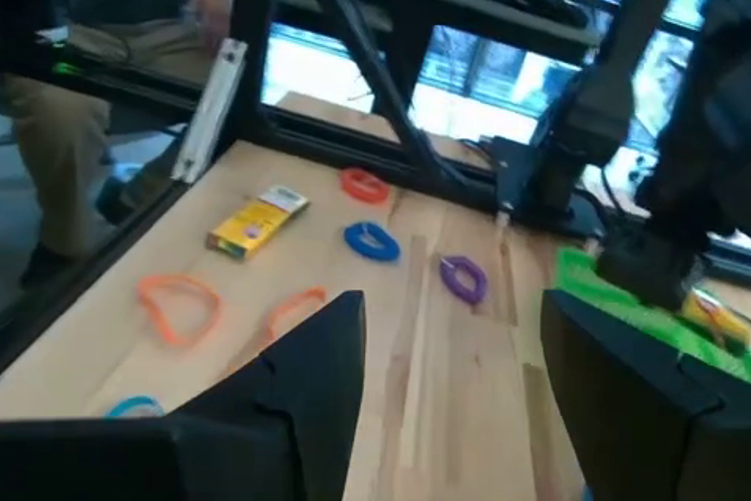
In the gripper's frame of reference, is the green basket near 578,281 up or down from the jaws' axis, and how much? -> 15.7 cm down
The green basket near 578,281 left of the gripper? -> No
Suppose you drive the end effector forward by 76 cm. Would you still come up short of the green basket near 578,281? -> No
